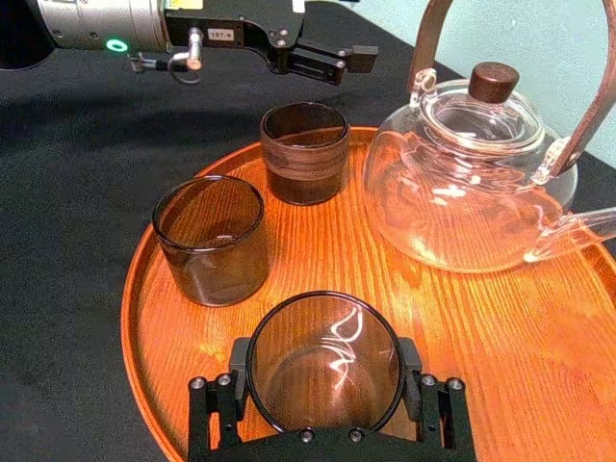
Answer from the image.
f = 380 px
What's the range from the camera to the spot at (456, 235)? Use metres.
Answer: 0.244m
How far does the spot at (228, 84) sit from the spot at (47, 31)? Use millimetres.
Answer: 243mm
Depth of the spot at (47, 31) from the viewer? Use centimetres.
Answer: 25.4cm
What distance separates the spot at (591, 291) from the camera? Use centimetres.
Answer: 25.8cm
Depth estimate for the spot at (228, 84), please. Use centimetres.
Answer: 47.9cm
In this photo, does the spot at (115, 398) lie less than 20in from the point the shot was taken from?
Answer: Yes
